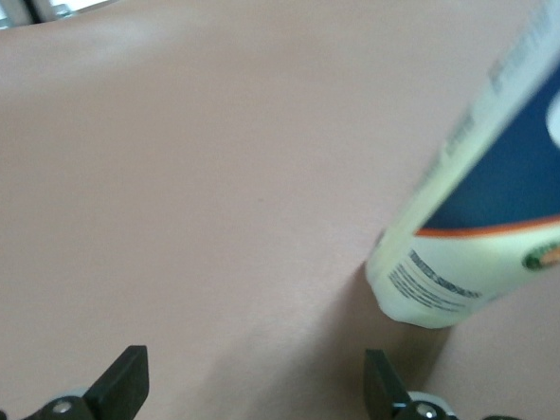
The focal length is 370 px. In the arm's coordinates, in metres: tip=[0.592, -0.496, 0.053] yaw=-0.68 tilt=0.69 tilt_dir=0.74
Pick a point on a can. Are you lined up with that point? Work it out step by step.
Can: at (485, 218)
Spot straight below the gripper: (251, 393)
Error right in the picture ≈ 0.084 m
Error up in the picture ≈ 0.041 m
Picture right, in the arm's axes = (cos(yaw), sin(yaw)) = (cos(-0.68), sin(-0.68)) = (0.778, -0.629)
Picture up, in the arm's axes = (-sin(yaw), cos(yaw)) = (0.629, 0.778)
Move = error right × picture right + error up × picture up = 0.084 × (0.778, -0.629) + 0.041 × (0.629, 0.778) = (0.091, -0.021) m
Goal = tip + move = (0.592, -0.496) + (0.091, -0.021) = (0.683, -0.517) m
Length of the move = √(0.091² + (-0.021)²) = 0.093 m
Lined up (within 0.02 m)? 0.093 ≥ 0.02, so no
